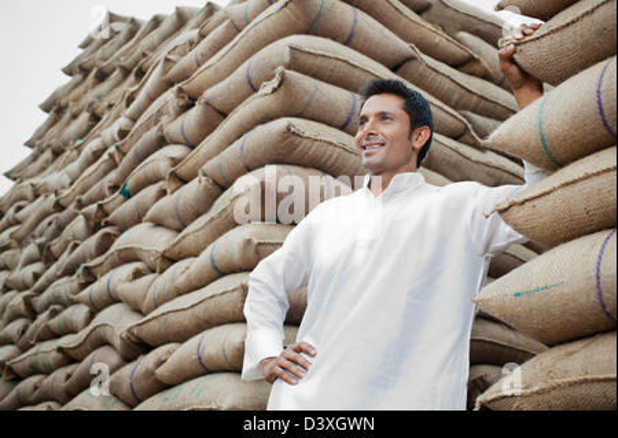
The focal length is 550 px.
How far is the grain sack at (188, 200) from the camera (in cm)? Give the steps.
Edge pixels: (155, 225), (214, 181)
Real span ≈ 36.0 cm
Span in the image = sqrt((214 - 155)^2 + (225 - 181)^2) = 74 px
Depth = focal length * real span / span in the image = 550 * 36.0 / 74 = 267.6 cm
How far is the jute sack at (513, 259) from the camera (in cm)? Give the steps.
Edge pixels: (488, 274), (532, 249)
Real span ≈ 20.8 cm
Span in the image = sqrt((532 - 488)^2 + (274 - 249)^2) = 51 px
Depth = focal length * real span / span in the image = 550 * 20.8 / 51 = 224.3 cm
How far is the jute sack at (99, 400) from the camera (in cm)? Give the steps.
Edge pixels: (60, 408), (130, 408)
Real span ≈ 32.4 cm
Span in the image = 130 - 60 = 70 px
Depth = focal length * real span / span in the image = 550 * 32.4 / 70 = 254.6 cm
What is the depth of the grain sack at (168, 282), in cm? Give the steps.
Edge pixels: (193, 258), (142, 310)
Real span ≈ 33.9 cm
Span in the image = sqrt((193 - 142)^2 + (310 - 258)^2) = 73 px
Depth = focal length * real span / span in the image = 550 * 33.9 / 73 = 255.4 cm
